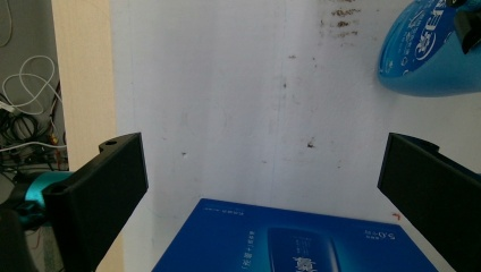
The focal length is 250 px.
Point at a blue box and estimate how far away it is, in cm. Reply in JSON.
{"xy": [236, 237], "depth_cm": 24.4}
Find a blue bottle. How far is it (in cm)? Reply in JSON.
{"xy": [427, 68], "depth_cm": 17.4}
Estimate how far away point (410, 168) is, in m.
0.078
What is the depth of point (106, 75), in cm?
32.3
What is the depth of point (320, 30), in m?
0.262
